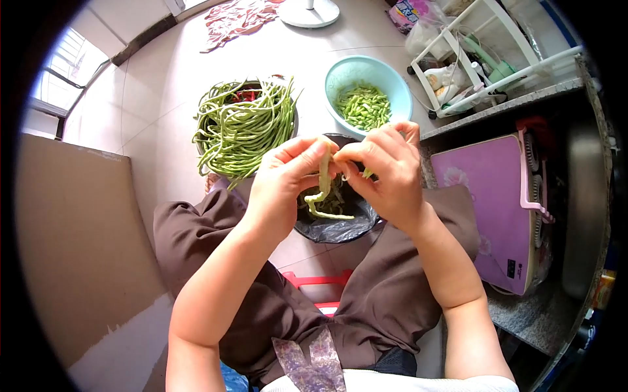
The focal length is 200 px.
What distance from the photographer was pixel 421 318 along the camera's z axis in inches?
11.99

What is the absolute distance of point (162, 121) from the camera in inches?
24.94

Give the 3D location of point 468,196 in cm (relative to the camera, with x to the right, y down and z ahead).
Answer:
(31.2, -1.3, 33.7)

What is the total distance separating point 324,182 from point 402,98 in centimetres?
65.8

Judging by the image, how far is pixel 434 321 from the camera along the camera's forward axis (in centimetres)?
30.6

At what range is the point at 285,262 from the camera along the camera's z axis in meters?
0.715

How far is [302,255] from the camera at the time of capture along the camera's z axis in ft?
2.425

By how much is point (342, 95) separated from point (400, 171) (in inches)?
27.44

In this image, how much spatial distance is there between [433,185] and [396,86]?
0.419m

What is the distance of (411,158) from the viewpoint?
0.175 meters

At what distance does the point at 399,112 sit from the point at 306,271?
0.720 metres

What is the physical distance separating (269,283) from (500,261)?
68.8 cm

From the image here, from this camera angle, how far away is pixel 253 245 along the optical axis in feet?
0.618

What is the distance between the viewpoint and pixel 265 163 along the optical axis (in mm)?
203

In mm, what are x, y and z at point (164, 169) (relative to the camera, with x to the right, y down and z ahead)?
(-650, -140, 650)

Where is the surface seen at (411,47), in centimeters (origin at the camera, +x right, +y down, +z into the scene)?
(45.1, -76.7, 69.2)

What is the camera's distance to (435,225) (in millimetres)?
218

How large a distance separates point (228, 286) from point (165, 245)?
5.07 inches
